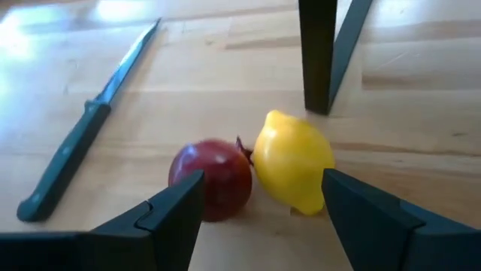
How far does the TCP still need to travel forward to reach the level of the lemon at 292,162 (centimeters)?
~1.6 centimeters

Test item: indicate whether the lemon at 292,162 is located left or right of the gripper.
Right

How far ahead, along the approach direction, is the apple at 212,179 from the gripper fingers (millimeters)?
~13 millimeters

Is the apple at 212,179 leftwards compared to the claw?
Yep

